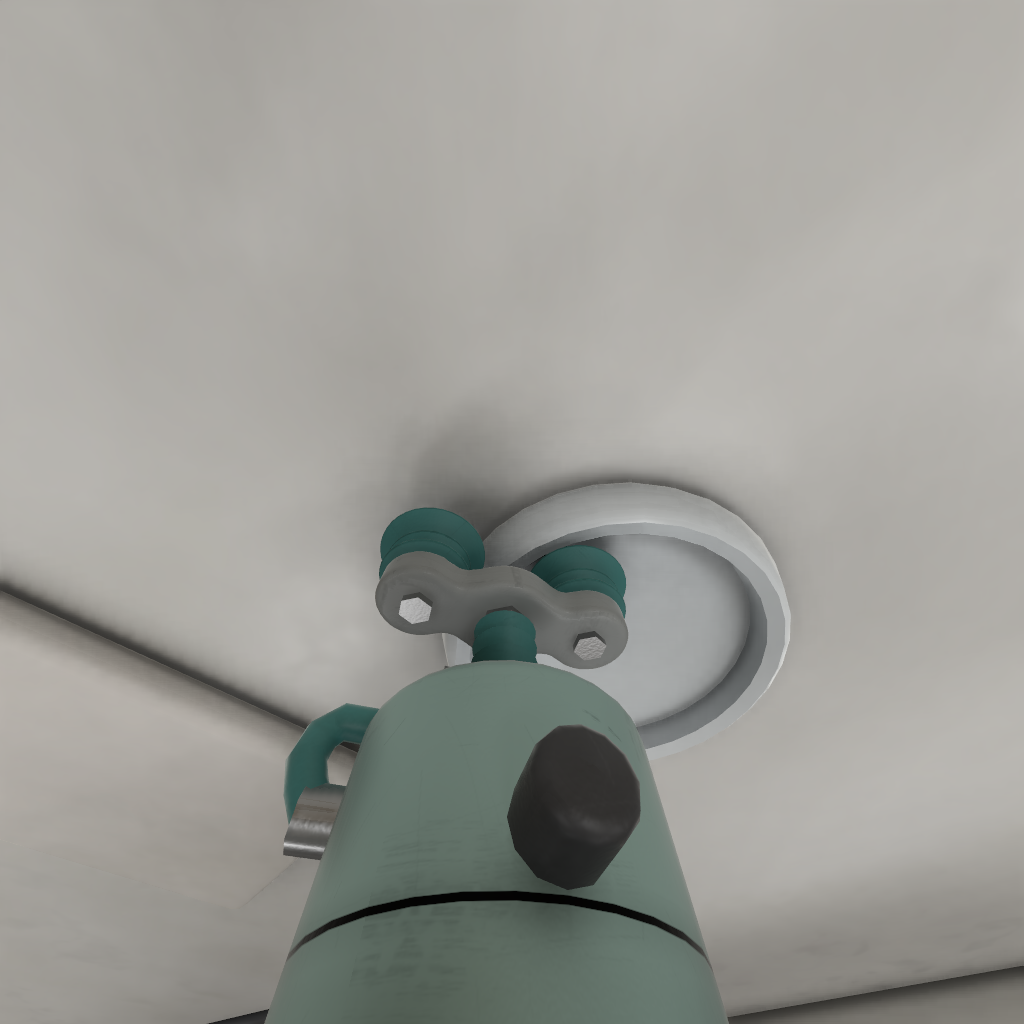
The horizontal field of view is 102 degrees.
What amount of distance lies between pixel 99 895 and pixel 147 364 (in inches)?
14.59

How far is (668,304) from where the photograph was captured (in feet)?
0.382

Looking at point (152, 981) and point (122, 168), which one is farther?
point (152, 981)

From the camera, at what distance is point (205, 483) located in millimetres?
141

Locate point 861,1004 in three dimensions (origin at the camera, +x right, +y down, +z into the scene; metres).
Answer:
(0.295, 0.416, 0.345)

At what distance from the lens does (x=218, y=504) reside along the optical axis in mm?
144

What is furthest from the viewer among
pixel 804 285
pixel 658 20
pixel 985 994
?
pixel 985 994

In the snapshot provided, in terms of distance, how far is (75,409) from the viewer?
0.425ft

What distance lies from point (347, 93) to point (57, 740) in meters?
0.260

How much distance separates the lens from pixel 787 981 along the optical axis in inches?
13.31

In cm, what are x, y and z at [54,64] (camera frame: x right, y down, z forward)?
(-10.6, -10.3, 9.4)

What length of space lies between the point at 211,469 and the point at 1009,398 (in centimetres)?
25.9

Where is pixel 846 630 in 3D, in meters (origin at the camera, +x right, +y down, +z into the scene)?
(0.139, 0.049, 0.170)

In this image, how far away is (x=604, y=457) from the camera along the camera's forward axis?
137 mm

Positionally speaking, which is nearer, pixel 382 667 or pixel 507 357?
pixel 507 357

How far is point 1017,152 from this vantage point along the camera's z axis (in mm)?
102

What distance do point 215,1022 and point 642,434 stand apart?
63.8 cm

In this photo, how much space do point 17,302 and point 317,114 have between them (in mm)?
102

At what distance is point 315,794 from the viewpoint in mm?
60

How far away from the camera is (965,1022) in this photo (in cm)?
31.6

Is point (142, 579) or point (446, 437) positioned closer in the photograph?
point (446, 437)

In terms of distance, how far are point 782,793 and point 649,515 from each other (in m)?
0.207

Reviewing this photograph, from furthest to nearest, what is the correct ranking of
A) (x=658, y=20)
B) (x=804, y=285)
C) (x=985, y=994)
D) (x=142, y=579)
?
1. (x=985, y=994)
2. (x=142, y=579)
3. (x=804, y=285)
4. (x=658, y=20)
